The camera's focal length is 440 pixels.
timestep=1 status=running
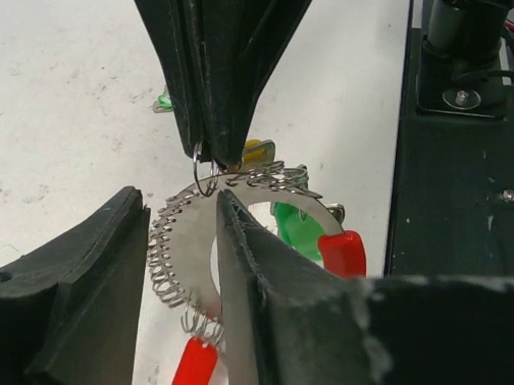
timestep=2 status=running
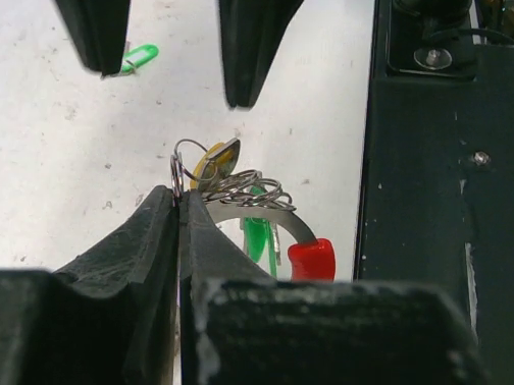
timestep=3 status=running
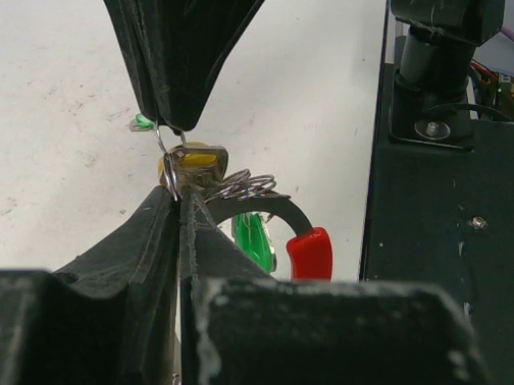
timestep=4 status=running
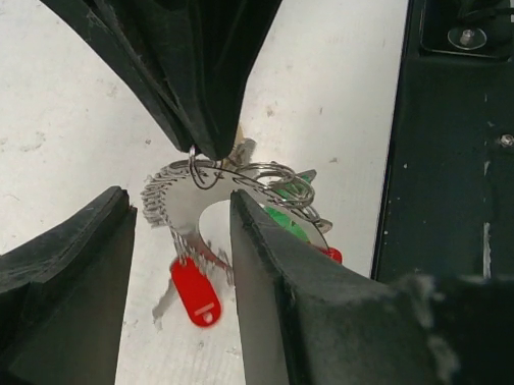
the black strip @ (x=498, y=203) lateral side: right
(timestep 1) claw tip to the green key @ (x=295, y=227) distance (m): 0.056
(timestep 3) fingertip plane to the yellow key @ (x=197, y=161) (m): 0.008
